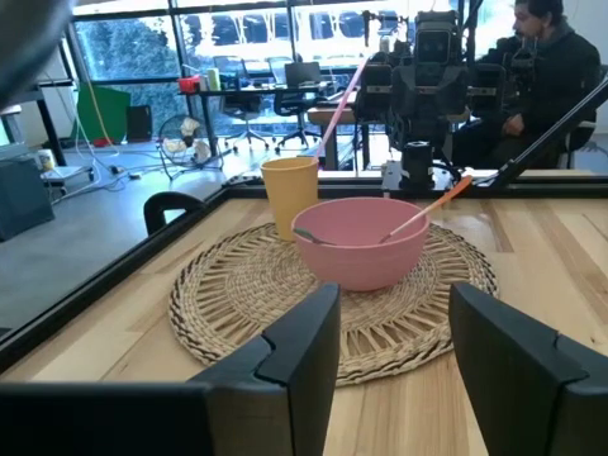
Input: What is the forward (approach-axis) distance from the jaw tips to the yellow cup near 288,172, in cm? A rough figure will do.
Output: 43 centimetres.
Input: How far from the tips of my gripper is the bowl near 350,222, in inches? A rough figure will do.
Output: 16 inches.
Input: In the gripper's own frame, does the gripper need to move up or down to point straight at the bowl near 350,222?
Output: Down.
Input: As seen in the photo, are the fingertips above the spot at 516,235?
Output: No.
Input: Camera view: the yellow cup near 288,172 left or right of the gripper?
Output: Left.
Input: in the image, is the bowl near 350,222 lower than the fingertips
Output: No.
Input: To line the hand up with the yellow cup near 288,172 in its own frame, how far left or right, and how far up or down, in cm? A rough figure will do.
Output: Left by 10 centimetres, down by 5 centimetres.
